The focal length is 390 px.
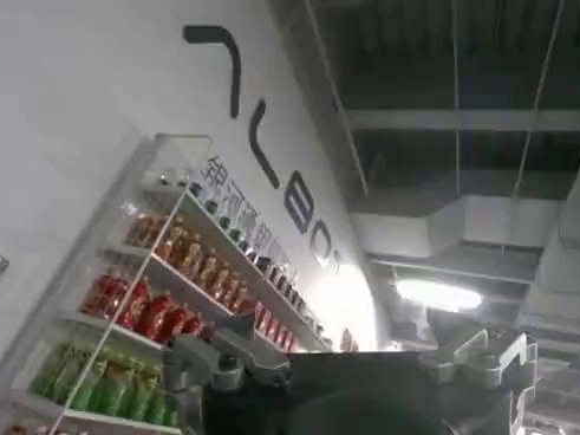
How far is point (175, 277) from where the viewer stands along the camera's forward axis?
182.2 cm

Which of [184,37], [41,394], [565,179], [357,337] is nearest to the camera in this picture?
[41,394]

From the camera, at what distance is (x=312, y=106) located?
150.12 inches

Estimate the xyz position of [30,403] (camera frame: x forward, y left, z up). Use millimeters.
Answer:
(1363, 861, -620)

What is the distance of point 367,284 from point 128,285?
5154 millimetres

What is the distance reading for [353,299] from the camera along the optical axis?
5.735m

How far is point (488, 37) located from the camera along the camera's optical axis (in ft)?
11.010

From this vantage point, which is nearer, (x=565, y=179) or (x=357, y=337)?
(x=565, y=179)

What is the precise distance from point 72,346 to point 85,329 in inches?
3.34

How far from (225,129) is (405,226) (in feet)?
9.853

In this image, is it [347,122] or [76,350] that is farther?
[347,122]

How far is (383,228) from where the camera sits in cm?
512.8

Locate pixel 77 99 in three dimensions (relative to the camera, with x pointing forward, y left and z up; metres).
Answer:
(1.705, 0.876, 0.485)

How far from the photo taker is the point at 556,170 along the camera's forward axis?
4.057 m

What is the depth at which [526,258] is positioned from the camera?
17.517 ft

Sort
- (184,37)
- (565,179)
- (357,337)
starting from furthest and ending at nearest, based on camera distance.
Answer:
(357,337) > (565,179) > (184,37)

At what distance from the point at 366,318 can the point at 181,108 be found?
5.200 m

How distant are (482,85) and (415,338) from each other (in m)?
5.746

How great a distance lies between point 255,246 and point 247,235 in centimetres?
15.8

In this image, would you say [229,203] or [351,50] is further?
[351,50]

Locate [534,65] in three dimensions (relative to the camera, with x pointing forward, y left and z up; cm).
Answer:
(320.6, -211.6, 131.5)

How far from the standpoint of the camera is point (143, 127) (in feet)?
6.637

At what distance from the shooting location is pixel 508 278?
531.0 cm
